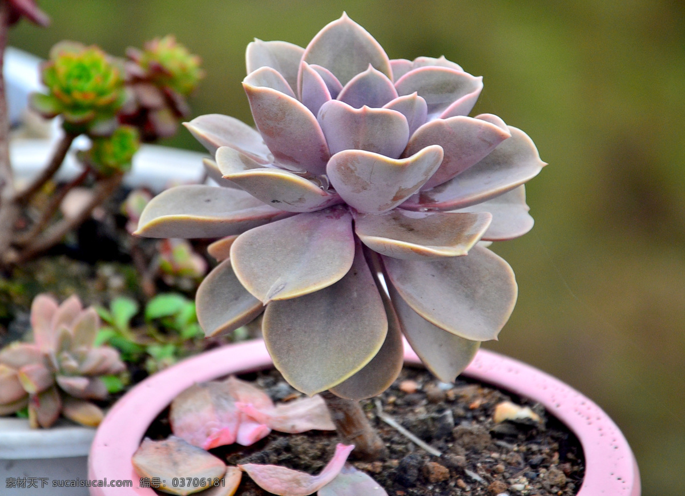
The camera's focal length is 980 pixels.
[INFO] required jaw opening for the green succulent rosette located at [80, 85]: 0.033 m
[INFO] the rosette of succulent leaves located at [355, 212] width estimate: 0.104 m
[INFO] viewer distance to the reddish succulent stem located at [71, 222]: 0.443 m
